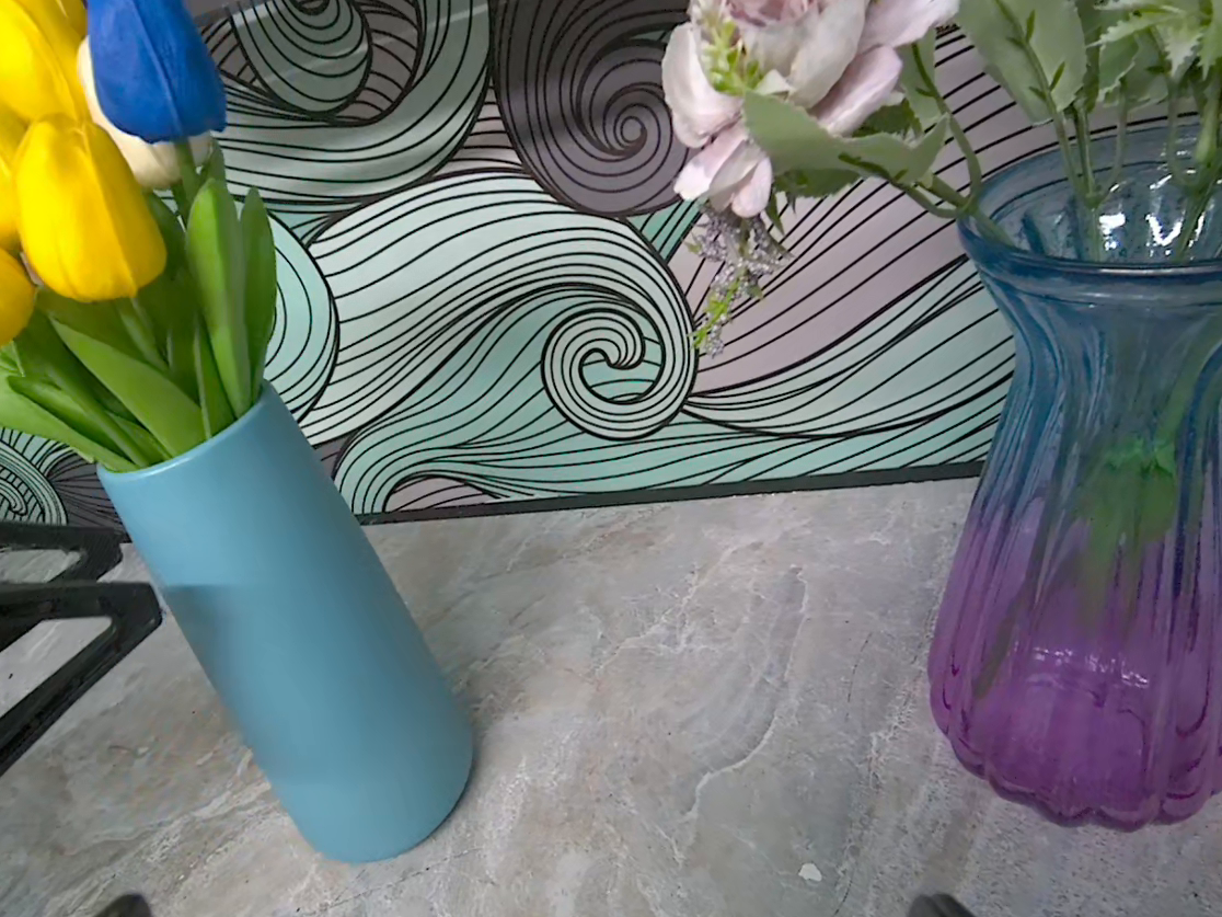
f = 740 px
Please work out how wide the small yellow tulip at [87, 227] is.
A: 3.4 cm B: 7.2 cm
A: 3.4 cm
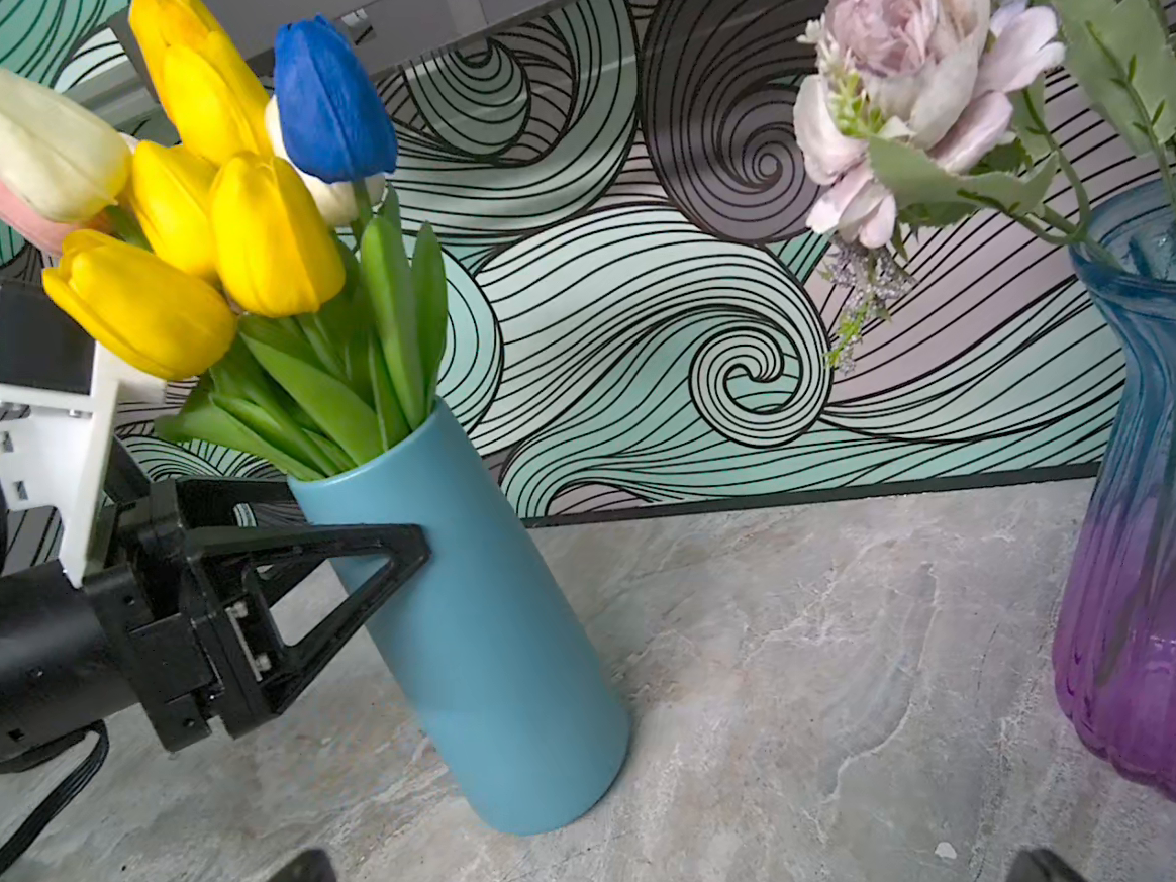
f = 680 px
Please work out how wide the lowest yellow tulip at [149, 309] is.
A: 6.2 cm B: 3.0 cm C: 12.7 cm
B: 3.0 cm
